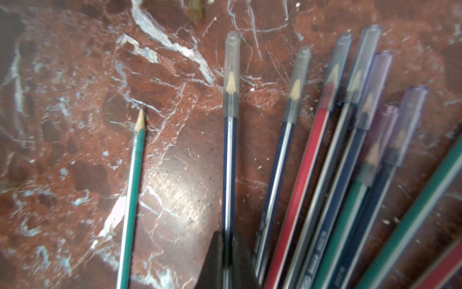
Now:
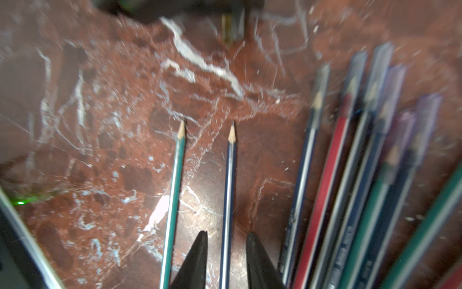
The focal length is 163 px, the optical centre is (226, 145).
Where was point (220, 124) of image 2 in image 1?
[186, 115]
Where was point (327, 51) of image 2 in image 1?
[309, 33]
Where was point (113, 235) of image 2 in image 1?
[63, 241]
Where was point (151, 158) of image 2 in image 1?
[105, 153]
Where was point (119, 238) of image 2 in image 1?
[70, 245]
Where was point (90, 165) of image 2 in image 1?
[33, 161]
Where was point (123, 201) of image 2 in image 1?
[74, 203]
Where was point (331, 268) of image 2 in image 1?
[303, 276]
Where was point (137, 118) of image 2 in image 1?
[88, 105]
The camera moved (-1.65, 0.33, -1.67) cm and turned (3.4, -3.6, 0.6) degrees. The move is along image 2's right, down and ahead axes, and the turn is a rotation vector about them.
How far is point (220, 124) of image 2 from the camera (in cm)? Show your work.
In image 1: (186, 115)
Lens distortion: small
Corrected for the turn = (186, 115) rotated by (-3.4, 3.6, -0.6) degrees = (197, 126)
Shift in x = 197 - 220 = -23 px
Pixels from centre = 197 - 226 = -29 px
Depth = (focal length * move right - pixels from centre * move ahead) / shift = (163 * (-1.65) - (-29) * (-1.67)) / (-23) = (-268.95 - 48.43) / (-23) = -317.38 / (-23) = 13.8 cm
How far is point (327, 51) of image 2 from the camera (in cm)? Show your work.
In image 1: (309, 33)
Lens distortion: small, but non-square pixels can throw off triangulation
Depth ≈ 12.6 cm
